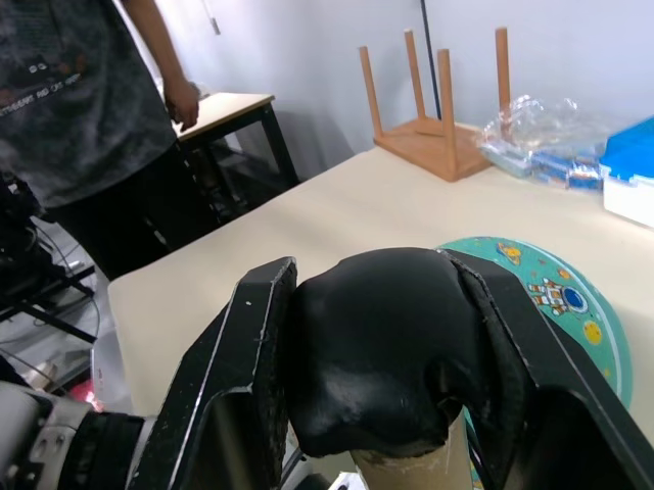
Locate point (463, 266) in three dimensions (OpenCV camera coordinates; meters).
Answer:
(0.028, 0.005, 0.083)

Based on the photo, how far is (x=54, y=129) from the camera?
0.80 meters

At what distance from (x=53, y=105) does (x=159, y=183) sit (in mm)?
253

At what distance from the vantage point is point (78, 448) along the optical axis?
0.24 meters

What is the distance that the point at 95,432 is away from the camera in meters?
0.25

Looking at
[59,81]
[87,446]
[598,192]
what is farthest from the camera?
[59,81]

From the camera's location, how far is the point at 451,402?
2.56 inches

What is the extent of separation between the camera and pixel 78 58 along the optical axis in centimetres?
76.7

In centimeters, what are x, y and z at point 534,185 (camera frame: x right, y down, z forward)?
(30.9, -8.4, 59.6)

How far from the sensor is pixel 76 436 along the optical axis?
0.25 metres

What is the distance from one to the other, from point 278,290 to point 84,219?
1.00 meters

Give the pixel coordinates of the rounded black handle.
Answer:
(384, 342)

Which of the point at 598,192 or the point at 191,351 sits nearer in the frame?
the point at 191,351

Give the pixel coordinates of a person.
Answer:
(93, 123)

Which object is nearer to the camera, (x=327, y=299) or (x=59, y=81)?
(x=327, y=299)

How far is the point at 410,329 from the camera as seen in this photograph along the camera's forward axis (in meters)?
0.07

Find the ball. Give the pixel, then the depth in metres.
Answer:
(552, 296), 0.235 metres

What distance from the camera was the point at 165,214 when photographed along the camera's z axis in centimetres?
97.8

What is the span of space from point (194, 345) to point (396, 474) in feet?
0.16
